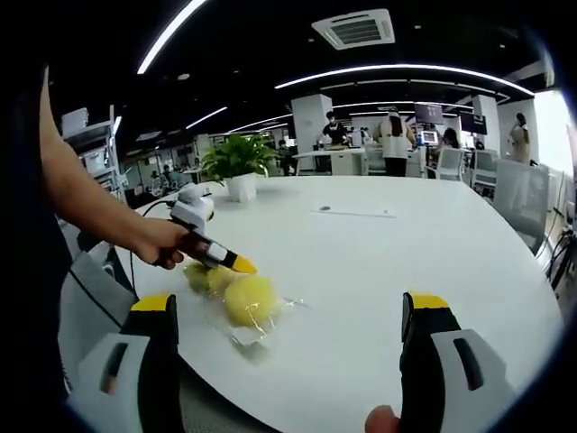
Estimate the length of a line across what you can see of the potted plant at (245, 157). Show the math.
Physical size ≈ 27.8 cm
Edge pixels: (224, 182), (262, 138)
Apparent size = √((262 − 224)² + (182 − 138)²) = 58 px
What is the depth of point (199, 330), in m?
0.233
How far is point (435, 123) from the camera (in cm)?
209.8
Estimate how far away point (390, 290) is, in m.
0.262
